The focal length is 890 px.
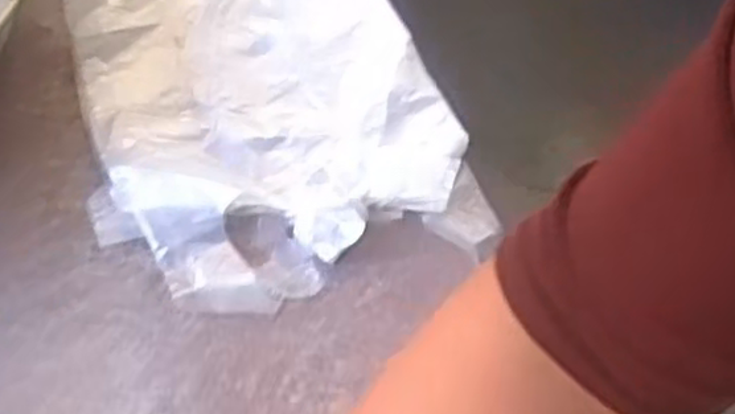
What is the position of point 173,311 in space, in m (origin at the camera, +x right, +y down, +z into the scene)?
(-0.124, 0.067, 0.566)

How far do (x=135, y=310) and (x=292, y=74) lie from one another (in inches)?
8.69

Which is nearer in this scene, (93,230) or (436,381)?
(436,381)

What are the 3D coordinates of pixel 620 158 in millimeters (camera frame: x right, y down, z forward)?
(90, -18, 329)

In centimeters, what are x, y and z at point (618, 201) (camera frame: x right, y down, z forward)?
(8.7, -0.2, 32.2)

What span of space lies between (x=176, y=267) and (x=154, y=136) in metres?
0.107

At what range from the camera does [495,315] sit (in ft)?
1.199

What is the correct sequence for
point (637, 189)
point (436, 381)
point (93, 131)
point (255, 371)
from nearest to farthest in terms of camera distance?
point (637, 189) → point (436, 381) → point (255, 371) → point (93, 131)

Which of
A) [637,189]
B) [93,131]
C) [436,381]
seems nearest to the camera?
[637,189]

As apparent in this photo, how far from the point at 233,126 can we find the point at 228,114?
0.012 m

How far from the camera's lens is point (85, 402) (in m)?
0.528

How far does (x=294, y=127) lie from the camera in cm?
64.6

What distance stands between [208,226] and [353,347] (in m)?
0.123

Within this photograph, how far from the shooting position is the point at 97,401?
20.83 inches

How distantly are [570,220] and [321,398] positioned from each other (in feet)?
0.811

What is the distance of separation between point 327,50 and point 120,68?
16.2 centimetres

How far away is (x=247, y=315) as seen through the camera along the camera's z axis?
22.18 inches

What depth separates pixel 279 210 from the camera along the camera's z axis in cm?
59.0

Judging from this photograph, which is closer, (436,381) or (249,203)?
(436,381)

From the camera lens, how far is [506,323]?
36.3 cm

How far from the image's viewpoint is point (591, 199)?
337 millimetres

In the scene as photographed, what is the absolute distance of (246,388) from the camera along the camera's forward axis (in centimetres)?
54.1

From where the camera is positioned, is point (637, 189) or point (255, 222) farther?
point (255, 222)
